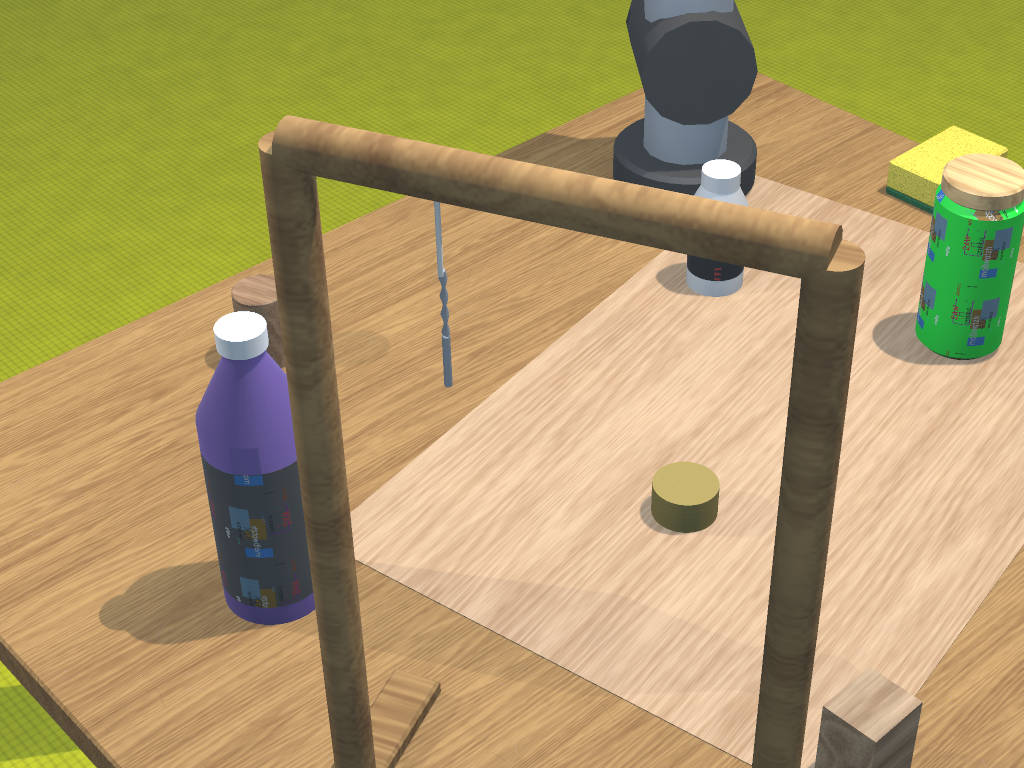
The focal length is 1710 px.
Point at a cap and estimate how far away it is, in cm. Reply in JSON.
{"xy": [685, 497], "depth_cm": 112.3}
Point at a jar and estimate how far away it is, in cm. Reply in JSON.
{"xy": [971, 256], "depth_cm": 121.7}
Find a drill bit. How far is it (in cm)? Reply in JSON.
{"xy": [446, 333], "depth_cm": 74.7}
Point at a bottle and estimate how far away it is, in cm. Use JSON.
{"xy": [254, 477], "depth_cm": 99.9}
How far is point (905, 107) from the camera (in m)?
3.44
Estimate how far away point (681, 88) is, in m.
1.39
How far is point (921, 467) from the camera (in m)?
1.18
